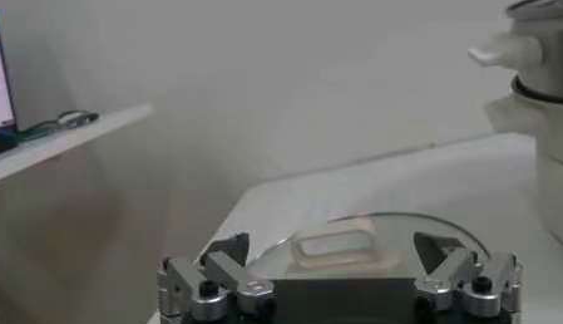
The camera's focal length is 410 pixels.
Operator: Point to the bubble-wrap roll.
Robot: Bubble-wrap roll not found.
Operator: Estimate depth: pixel (126, 216). Measure in centimetres. Round it. Write numbers in words.
Robot: Ninety-two centimetres.
Operator: Distance from pixel (152, 129) to pixel (210, 30) (centimetres)? Round it. Write numbers in words.
Robot: Twenty-three centimetres.
Operator: Give the pixel coordinates of the cream handle.
Robot: (335, 245)
